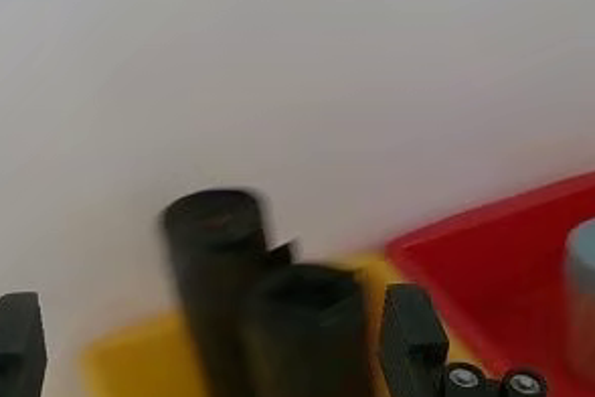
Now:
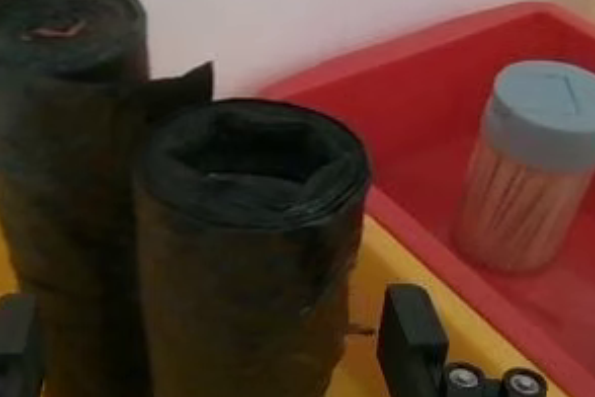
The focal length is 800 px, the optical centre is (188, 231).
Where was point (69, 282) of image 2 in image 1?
[225, 372]
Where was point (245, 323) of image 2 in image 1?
[305, 391]
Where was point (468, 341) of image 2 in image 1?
out of view
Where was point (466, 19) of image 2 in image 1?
[575, 180]
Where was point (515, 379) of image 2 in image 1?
on the gripper
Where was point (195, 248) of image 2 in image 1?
[271, 345]
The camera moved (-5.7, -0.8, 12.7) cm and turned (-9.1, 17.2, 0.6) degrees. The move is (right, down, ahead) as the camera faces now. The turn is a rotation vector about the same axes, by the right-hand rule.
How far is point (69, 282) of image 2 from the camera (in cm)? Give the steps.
Same point in image 1: (225, 372)
Lens distortion: small
With the camera's turn undone = (225, 372) rotated by (9.1, -17.2, -0.6) degrees = (-18, 246)
Shift in x = -18 - 69 = -87 px
Pixels from centre = -18 - 188 = -206 px
Depth = (focal length × move right - pixels from centre × move ahead) / shift = (800 × (-5.7) - (-206) × 12.7) / (-87) = (-4560 - (-2616.2)) / (-87) = -1943.8 / (-87) = 22.3 cm
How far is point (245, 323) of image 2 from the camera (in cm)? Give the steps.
Same point in image 1: (305, 391)
Lens distortion: small
With the camera's turn undone = (305, 391) rotated by (9.1, -17.2, -0.6) degrees = (64, 261)
Shift in x = 64 - 245 = -181 px
Pixels from centre = 64 - 188 = -124 px
Depth = (focal length × move right - pixels from centre × move ahead) / shift = (800 × (-5.7) - (-124) × 12.7) / (-181) = (-4560 - (-1574.8)) / (-181) = -2985.2 / (-181) = 16.5 cm
